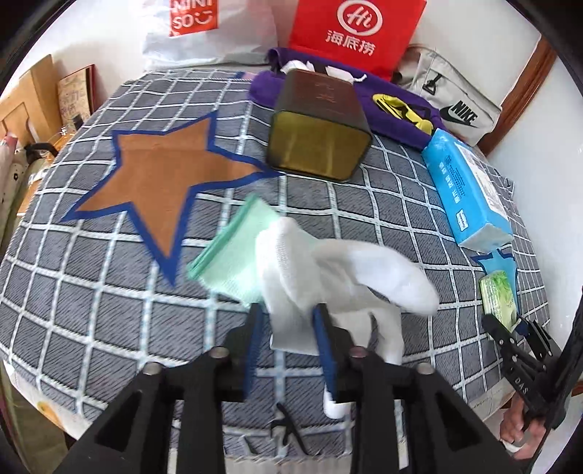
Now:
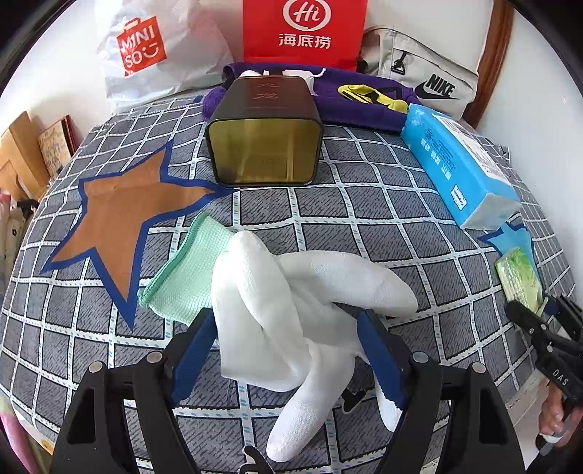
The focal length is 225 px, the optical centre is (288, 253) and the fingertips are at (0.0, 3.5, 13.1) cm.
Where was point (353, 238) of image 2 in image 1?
[376, 236]
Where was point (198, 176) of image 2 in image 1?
[245, 152]
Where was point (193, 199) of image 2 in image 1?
[241, 174]
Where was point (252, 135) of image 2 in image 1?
[302, 128]
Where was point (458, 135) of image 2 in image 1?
[473, 167]
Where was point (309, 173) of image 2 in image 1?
[347, 173]
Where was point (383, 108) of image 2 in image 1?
[412, 126]
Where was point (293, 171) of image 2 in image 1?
[331, 168]
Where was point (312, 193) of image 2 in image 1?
[347, 191]
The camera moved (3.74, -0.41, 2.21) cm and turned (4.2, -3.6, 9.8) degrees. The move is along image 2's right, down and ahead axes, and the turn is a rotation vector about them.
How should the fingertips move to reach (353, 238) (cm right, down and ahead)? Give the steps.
Match in image 1: (376, 236)
Lens distortion: too large to triangulate
Depth ≈ 15.4 cm
Right of the camera ≈ 4.6 cm
Down from the camera ≈ -1.1 cm
Offset = (right, down, depth) − fingertips = (4.6, -1.1, 15.4) − (0.0, 3.5, 13.1) = (4.6, -4.6, 2.3) cm
Is that point where the fingertips would close? no
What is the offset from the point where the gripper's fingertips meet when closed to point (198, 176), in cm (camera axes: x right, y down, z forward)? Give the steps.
Match in image 1: (245, 152)
Lens distortion: too large to triangulate
Depth ≈ 17.6 cm
Right of the camera ≈ -7.8 cm
Down from the camera ≈ -6.7 cm
Offset = (right, down, depth) − fingertips = (-7.8, -6.7, 17.6) − (0.0, 3.5, 13.1) = (-7.8, -10.2, 4.5) cm
Is that point where the fingertips would close? no
